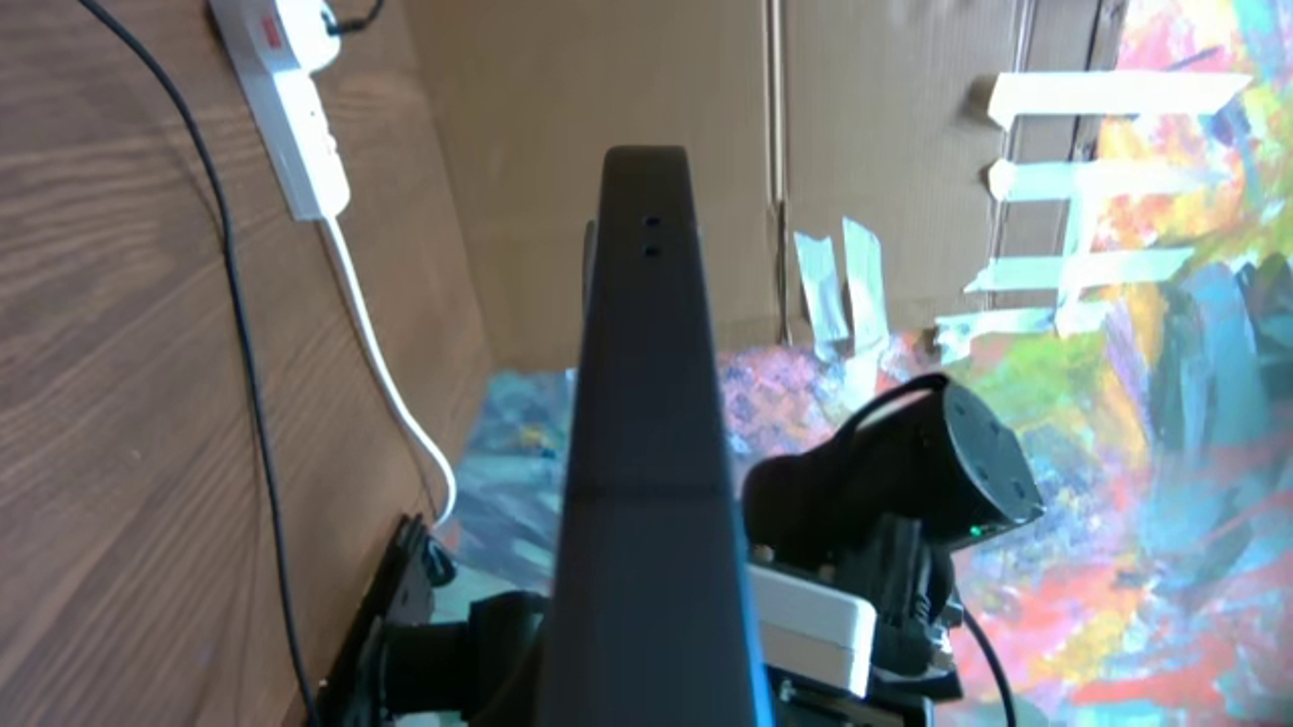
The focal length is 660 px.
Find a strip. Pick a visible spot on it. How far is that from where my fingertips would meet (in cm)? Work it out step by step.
Where the fingertips would meet: pixel (641, 596), depth ≈ 9.5 cm
Strip: pixel (1116, 91), depth ≈ 83.9 cm
Forward = object depth − fingertip depth = 83.9 − 9.5 = 74.4 cm
Right of the fingertips ≈ 60.5 cm
Down from the fingertips ≈ -38.6 cm
Total distance = √(forward² + right² + down²) = √(74.4² + 60.5² + (-38.6)²) = 103.4 cm
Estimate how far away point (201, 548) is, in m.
0.358
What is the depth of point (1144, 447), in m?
1.113
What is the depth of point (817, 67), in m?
0.814
